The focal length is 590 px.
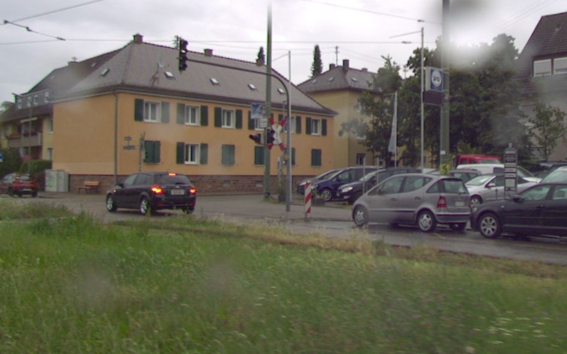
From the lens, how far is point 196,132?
44.0 m

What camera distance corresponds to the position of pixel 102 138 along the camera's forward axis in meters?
42.0

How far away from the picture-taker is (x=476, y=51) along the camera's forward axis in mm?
46392

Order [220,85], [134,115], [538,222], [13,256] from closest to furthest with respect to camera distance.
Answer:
1. [13,256]
2. [538,222]
3. [134,115]
4. [220,85]

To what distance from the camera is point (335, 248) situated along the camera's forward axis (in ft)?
36.2

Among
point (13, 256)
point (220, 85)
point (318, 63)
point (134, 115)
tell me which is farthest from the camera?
point (318, 63)

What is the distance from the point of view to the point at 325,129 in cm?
5261

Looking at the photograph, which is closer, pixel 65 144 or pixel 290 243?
pixel 290 243

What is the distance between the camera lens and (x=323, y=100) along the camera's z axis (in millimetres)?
61761

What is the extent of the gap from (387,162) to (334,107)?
8200 mm

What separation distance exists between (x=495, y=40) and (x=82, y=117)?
32301 mm

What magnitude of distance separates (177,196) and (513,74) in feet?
76.8

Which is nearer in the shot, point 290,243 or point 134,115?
point 290,243

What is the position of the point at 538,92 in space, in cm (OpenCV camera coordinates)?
(1706, -552, 3783)

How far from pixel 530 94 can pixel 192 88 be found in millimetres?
24221

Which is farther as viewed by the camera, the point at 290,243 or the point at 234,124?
the point at 234,124

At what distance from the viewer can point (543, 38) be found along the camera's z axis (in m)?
42.2

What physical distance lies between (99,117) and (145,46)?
25.0ft

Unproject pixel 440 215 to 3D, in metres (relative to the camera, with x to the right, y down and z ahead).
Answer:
(4.13, 1.01, 15.30)

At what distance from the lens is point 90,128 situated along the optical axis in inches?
1707

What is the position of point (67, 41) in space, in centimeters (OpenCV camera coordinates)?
(-678, -420, 2003)

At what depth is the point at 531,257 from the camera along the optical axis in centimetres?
1045

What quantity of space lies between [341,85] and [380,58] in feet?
17.2
